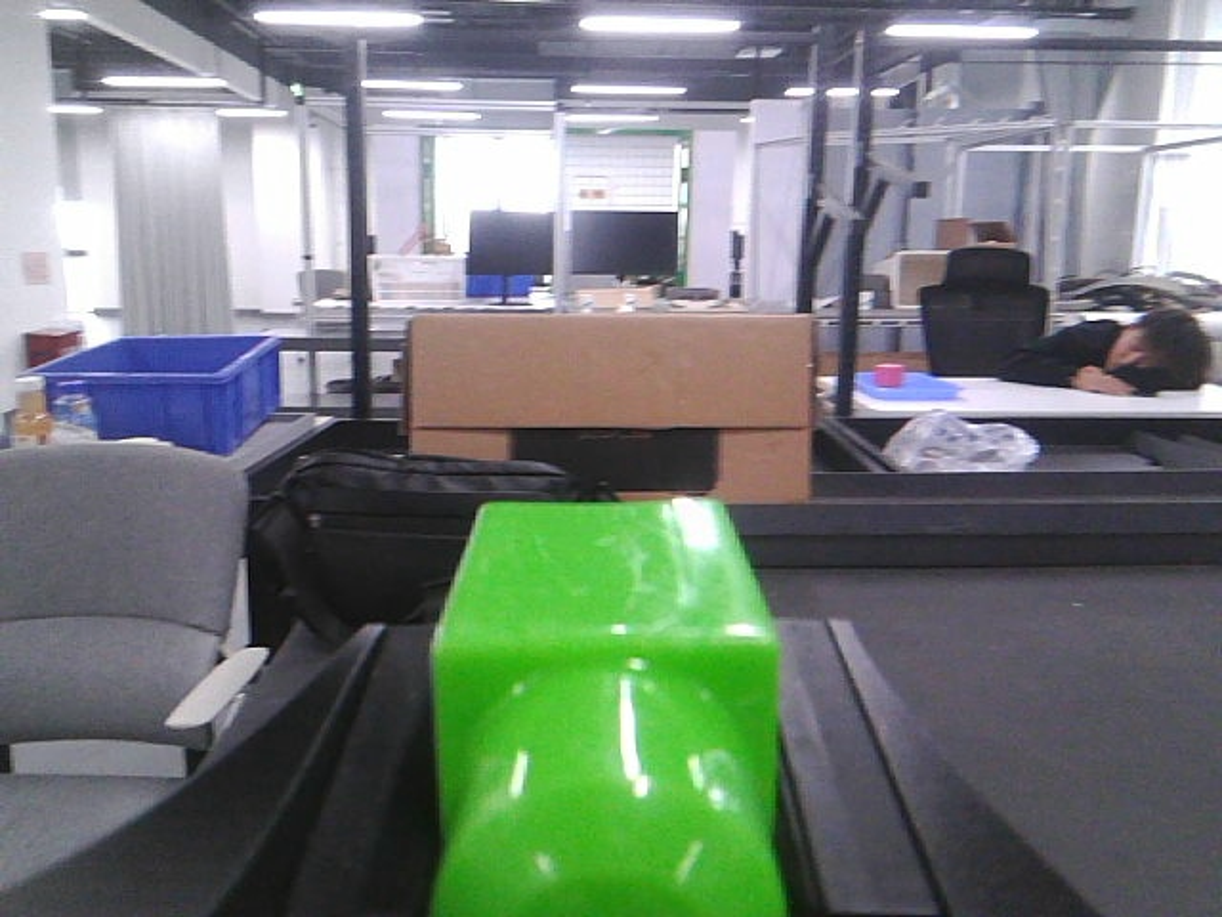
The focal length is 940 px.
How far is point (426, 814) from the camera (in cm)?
8.6
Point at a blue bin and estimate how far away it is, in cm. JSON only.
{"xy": [201, 390], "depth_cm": 153.2}
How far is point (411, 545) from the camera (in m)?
0.873
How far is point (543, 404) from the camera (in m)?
1.030
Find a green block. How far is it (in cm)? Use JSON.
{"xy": [608, 648], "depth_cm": 8.1}
